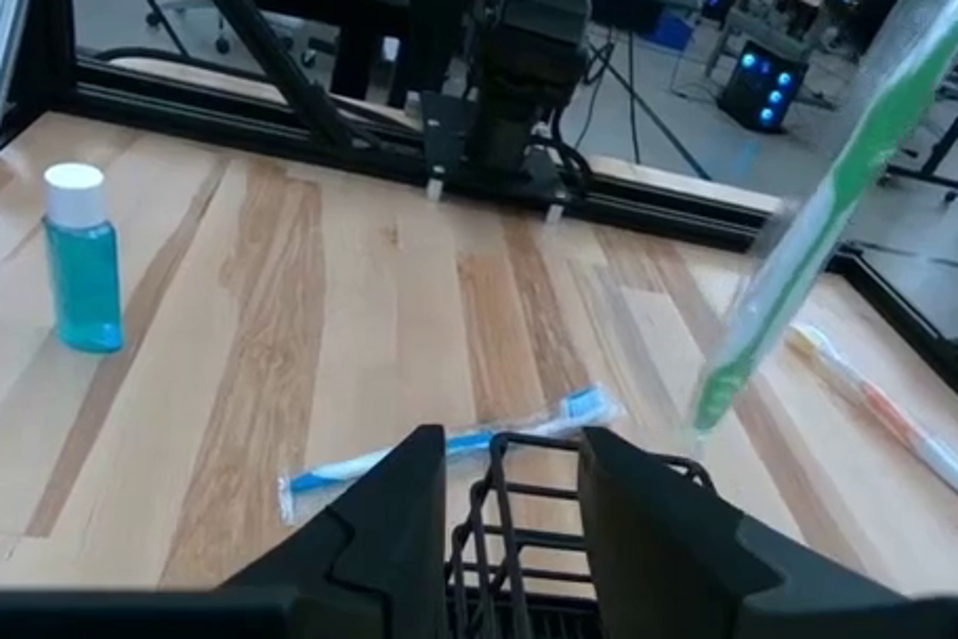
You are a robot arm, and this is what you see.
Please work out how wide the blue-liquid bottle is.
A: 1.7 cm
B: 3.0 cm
B

